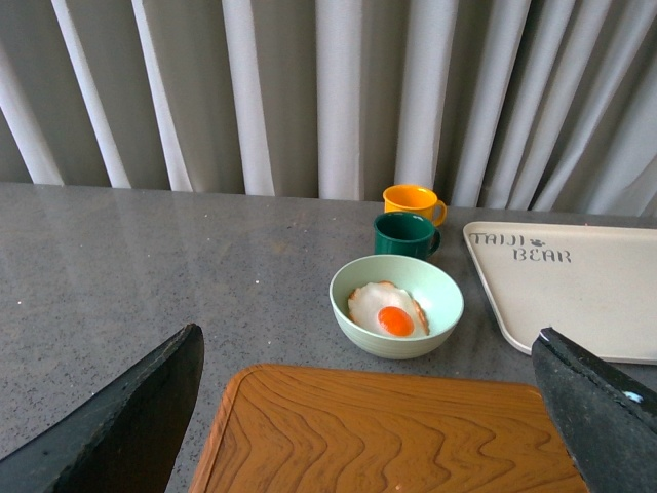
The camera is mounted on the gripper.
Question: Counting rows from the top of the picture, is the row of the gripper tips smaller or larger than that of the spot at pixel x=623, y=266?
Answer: larger

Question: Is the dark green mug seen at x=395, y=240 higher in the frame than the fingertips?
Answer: yes

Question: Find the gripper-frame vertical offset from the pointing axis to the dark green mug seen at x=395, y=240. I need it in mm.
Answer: 154mm down

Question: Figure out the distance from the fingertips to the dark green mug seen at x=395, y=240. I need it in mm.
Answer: 376mm

